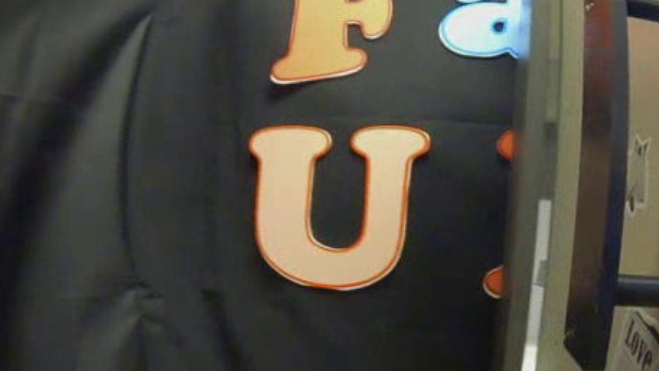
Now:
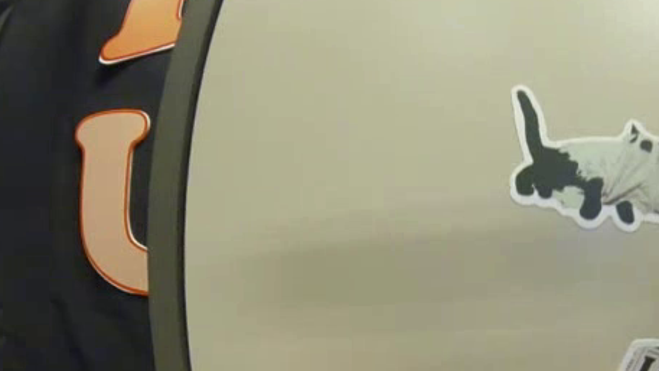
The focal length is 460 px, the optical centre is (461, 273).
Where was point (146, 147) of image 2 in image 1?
[333, 161]
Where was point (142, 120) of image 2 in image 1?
[323, 137]
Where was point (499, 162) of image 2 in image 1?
out of view
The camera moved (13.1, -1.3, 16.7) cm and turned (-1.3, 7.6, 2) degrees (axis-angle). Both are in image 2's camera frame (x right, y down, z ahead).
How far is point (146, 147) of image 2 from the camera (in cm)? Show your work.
Same point in image 1: (333, 161)
Lens distortion: too large to triangulate
Depth by eye ≈ 54.0 cm
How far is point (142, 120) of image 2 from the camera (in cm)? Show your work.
Same point in image 1: (323, 137)
Lens distortion: too large to triangulate
Depth by eye ≈ 53.1 cm
